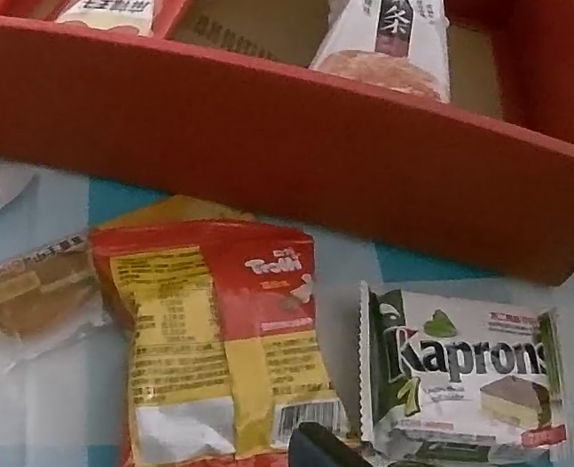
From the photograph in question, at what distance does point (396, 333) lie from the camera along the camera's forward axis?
220 millimetres

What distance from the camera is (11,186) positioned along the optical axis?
9.54 inches

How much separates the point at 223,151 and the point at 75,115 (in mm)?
54

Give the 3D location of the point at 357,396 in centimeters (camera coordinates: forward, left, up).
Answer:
(22.1, -2.5, -5.4)

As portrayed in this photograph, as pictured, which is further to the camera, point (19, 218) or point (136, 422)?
point (19, 218)

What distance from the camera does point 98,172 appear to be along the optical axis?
25.0 centimetres

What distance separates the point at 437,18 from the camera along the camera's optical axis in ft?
0.898

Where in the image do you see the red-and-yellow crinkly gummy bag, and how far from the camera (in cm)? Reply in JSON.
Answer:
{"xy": [215, 356], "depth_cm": 20.0}

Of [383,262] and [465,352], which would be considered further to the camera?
[383,262]

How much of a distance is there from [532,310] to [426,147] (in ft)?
0.259

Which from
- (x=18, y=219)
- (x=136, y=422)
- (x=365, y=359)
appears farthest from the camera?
(x=18, y=219)

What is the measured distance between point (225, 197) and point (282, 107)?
0.052 metres

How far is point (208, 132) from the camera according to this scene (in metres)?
0.225

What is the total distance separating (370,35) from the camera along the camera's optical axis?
264mm

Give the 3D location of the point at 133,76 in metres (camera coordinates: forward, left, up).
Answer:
(0.210, 0.049, 0.052)

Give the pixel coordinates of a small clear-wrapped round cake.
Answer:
(27, 307)

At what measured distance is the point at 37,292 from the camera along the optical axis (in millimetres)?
214

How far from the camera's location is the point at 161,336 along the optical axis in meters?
0.199

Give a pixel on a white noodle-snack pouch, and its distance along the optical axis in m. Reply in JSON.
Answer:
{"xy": [386, 9], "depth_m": 0.266}

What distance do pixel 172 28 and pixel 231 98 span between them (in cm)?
8.0
